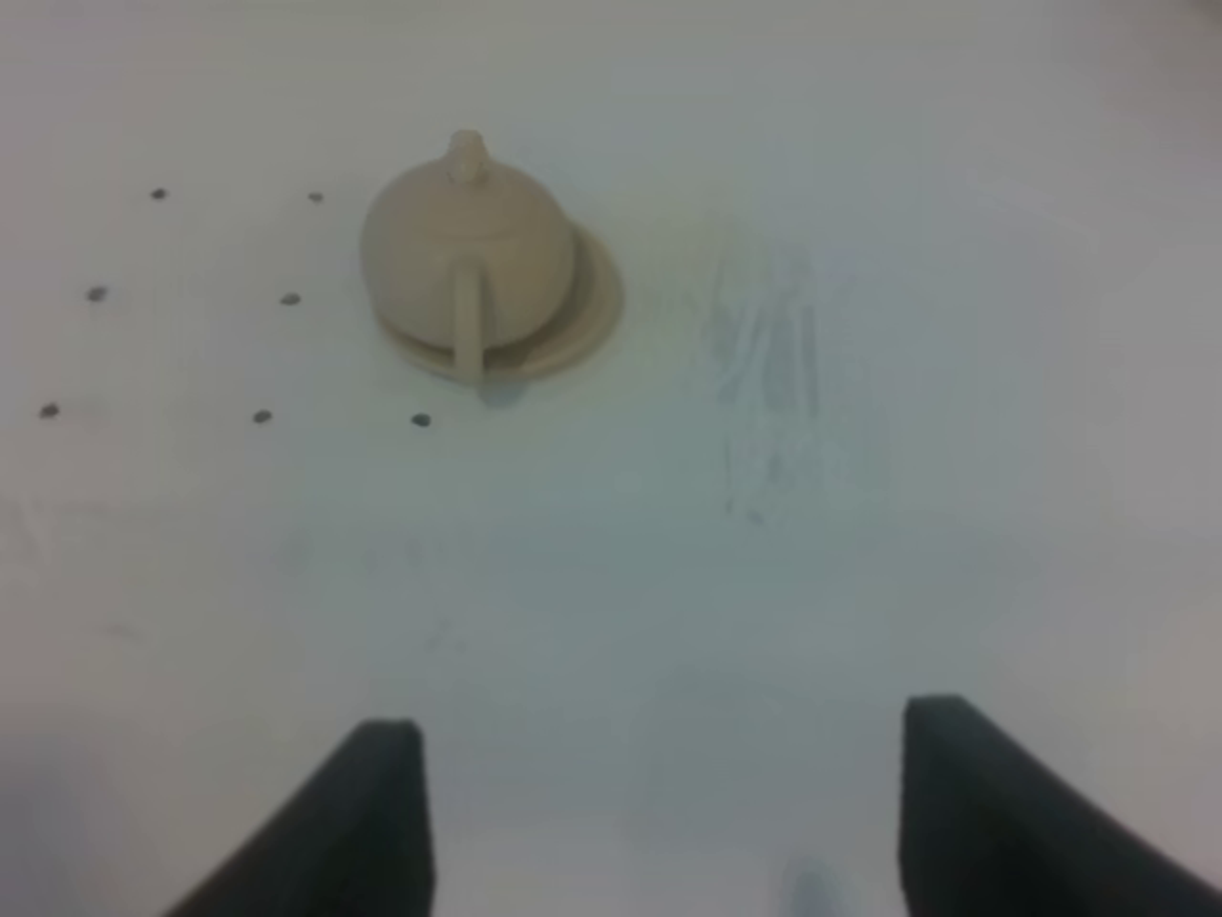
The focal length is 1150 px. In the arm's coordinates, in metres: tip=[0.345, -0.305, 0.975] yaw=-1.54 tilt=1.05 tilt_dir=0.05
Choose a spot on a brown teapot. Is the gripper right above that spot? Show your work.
Brown teapot: pixel (468, 245)
Going straight down, the gripper lands: below the picture
Offset right in the picture ~ -0.063 m
Offset up in the picture ~ 0.294 m
Picture right, in the arm's axes = (cos(yaw), sin(yaw)) = (cos(-1.54), sin(-1.54)) = (0.031, -1.000)
Picture up, in the arm's axes = (-sin(yaw), cos(yaw)) = (1.000, 0.031)
Move = offset right * picture right + offset up * picture up = -0.063 * (0.031, -1.000) + 0.294 * (1.000, 0.031) = (0.292, 0.072) m
Target = tip + move = (0.345, -0.305) + (0.292, 0.072) = (0.637, -0.233) m
Distance to move = sqrt(0.292**2 + 0.072**2) = 0.301 m
Lined up (within 0.02 m)? 0.301 >= 0.02, so no
